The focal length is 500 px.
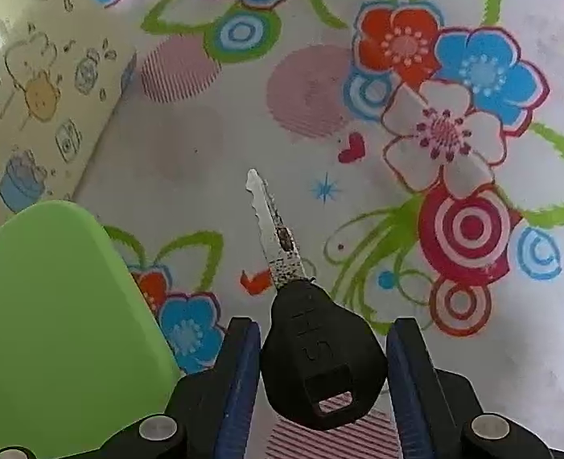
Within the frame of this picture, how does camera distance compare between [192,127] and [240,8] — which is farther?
[240,8]

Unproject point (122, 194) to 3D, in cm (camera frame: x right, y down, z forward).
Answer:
(-8.9, -1.9, 26.7)

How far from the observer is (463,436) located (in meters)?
0.075

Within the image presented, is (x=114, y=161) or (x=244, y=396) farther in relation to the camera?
(x=114, y=161)

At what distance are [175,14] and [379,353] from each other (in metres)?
0.279

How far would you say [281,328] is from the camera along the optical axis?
124 mm

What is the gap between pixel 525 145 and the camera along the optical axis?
241 mm

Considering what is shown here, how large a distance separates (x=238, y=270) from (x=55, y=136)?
0.387ft

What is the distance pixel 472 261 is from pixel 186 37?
0.731 ft

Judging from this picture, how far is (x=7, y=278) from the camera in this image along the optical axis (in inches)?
4.98

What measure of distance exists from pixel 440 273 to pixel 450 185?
47mm

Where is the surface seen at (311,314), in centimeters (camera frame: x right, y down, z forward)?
(0.7, 2.2, 12.6)

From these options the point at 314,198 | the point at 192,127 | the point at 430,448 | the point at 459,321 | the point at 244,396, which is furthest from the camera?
the point at 192,127

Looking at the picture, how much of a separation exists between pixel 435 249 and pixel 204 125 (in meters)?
0.143

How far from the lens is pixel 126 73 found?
0.285m

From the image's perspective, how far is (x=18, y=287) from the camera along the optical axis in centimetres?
12.5

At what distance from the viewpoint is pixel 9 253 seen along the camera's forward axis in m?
0.129

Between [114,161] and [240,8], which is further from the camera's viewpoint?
[240,8]

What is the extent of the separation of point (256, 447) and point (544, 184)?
19.4cm

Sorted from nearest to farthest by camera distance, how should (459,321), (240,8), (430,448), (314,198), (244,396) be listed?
(430,448) → (244,396) → (459,321) → (314,198) → (240,8)

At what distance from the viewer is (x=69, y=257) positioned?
0.407 feet

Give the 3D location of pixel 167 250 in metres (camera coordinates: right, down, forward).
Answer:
(-0.059, 0.011, 0.250)

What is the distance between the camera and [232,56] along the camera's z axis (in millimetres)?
290
